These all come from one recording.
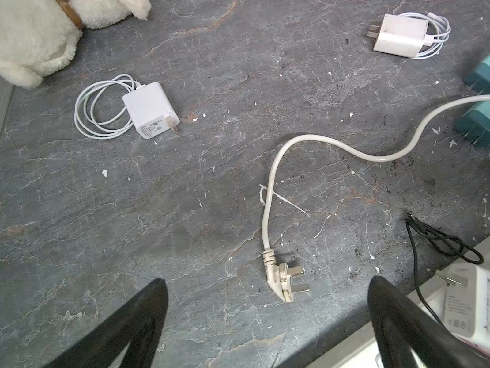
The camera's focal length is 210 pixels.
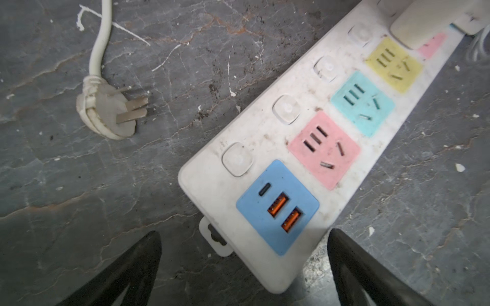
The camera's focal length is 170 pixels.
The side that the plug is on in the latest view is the left.
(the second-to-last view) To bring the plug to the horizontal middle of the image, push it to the left.
